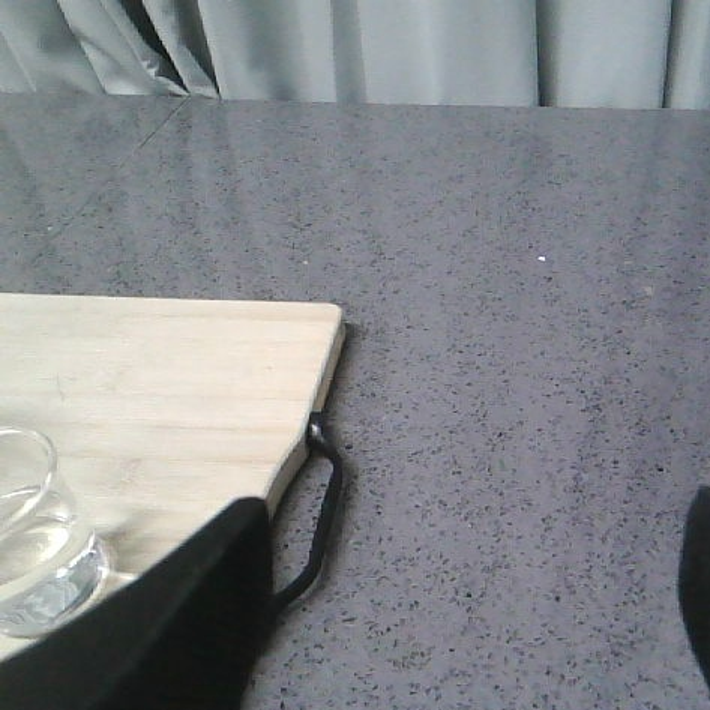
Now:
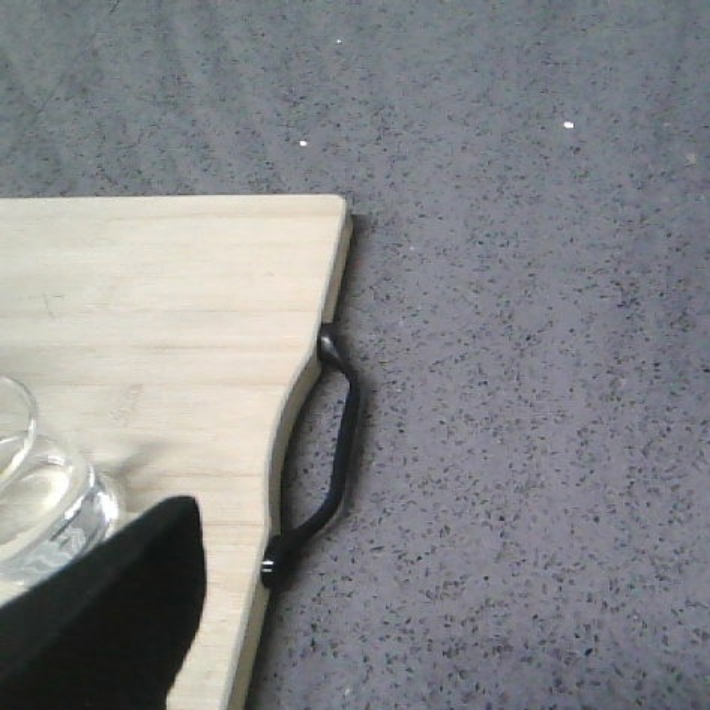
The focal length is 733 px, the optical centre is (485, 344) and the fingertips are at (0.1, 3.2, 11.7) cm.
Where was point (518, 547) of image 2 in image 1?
[483, 621]
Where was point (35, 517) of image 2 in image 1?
[29, 567]
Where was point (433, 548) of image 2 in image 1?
[402, 620]
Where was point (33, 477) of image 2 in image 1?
[33, 532]
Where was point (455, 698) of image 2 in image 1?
out of view
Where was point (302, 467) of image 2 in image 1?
[283, 542]
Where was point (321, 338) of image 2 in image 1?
[311, 425]
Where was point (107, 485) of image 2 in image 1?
[100, 546]
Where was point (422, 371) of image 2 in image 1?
[401, 460]
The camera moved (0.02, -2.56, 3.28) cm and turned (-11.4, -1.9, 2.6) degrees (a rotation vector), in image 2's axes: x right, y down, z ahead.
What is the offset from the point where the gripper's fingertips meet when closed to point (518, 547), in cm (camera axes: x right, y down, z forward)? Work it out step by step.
Match in image 1: (483, 621)
Lens distortion: small
Without the rotation = (483, 621) rotated by (11.4, 1.9, -2.6) degrees = (516, 464)
Parallax in y = 464 - 547 = -83 px
Pixels from centre = 464 - 344 = 120 px
Depth = (focal length * move down - pixels from centre * move ahead) / parallax = (733 * (-2.56) - 120 * 3.28) / (-83) = (-1876.48 - 393.6) / (-83) = -2270.08 / (-83) = 27.4 cm
Right of the camera = (x - centre x) * depth / focal length = (518 - 485) * 27.4 / 733 = 1.2 cm
Down from the camera = (y - centre y) * depth / focal length = (547 - 344) * 27.4 / 733 = 7.6 cm
Offset = (right, down, depth) - fingertips = (1.2, 7.6, 27.4) - (0.1, 3.2, 11.7) = (1.1, 4.4, 15.7) cm
Would the fingertips close on that exact spot? no
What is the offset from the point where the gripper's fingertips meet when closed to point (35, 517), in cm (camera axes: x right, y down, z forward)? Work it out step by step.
Match in image 1: (29, 567)
Lens distortion: small
Without the rotation = (29, 567) rotated by (11.4, 1.9, -2.6) degrees = (86, 431)
Parallax in y = 431 - 517 = -86 px
Pixels from centre = 431 - 344 = 87 px
Depth = (focal length * move down - pixels from centre * move ahead) / parallax = (733 * (-2.56) - 87 * 3.28) / (-86) = (-1876.48 - 285.36) / (-86) = -2161.84 / (-86) = 25.1 cm
Right of the camera: about -15.3 cm
Down from the camera: about 5.8 cm
Offset = (right, down, depth) - fingertips = (-15.3, 5.8, 25.1) - (0.1, 3.2, 11.7) = (-15.4, 2.6, 13.4) cm
Would the fingertips close on that exact spot? no
